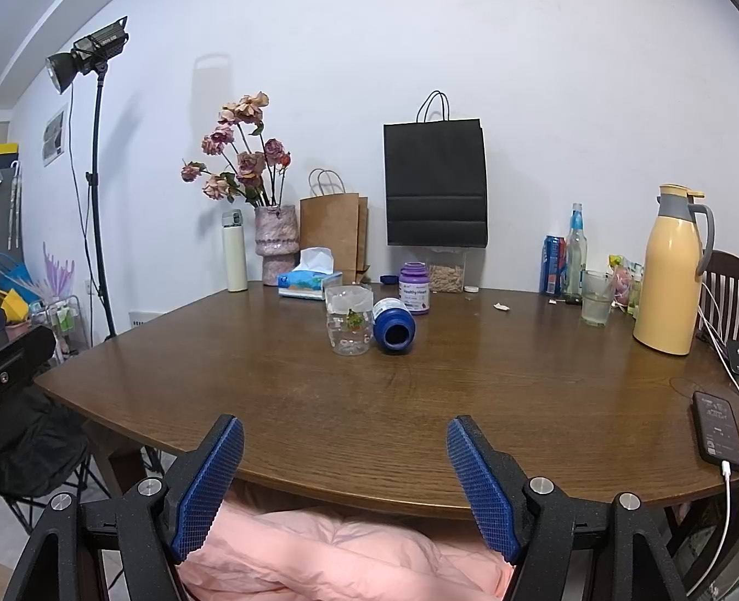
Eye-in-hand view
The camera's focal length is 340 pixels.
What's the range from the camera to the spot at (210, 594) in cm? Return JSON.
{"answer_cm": 19.2}
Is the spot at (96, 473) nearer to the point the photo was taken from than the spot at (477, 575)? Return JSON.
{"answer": false}
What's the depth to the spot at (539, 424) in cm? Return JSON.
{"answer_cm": 30.2}
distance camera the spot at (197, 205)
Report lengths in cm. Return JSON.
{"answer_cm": 109.1}
